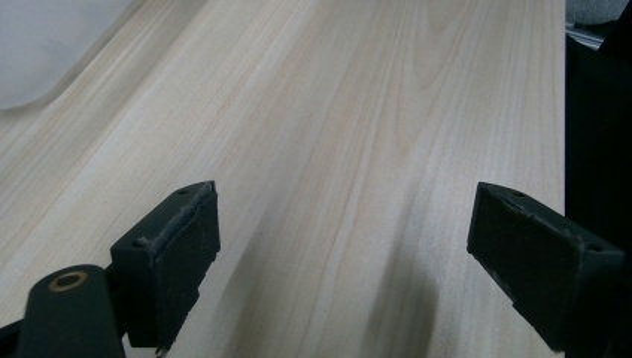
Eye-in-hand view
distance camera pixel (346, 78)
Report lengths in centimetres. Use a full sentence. From the lens, pixel (346, 78) is about 15.8 centimetres away.
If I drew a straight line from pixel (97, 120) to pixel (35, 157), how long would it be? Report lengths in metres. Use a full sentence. Going straight from pixel (97, 120) to pixel (35, 157) covers 0.027 metres.
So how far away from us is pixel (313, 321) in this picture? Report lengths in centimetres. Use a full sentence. The z-distance from the camera to pixel (313, 321) is 11.1 centimetres.
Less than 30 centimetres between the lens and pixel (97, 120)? Yes.
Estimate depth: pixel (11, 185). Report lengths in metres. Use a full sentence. The depth of pixel (11, 185) is 0.125 metres.
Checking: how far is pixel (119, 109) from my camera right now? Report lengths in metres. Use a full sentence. Seen from the camera, pixel (119, 109) lies at a depth of 0.143 metres.
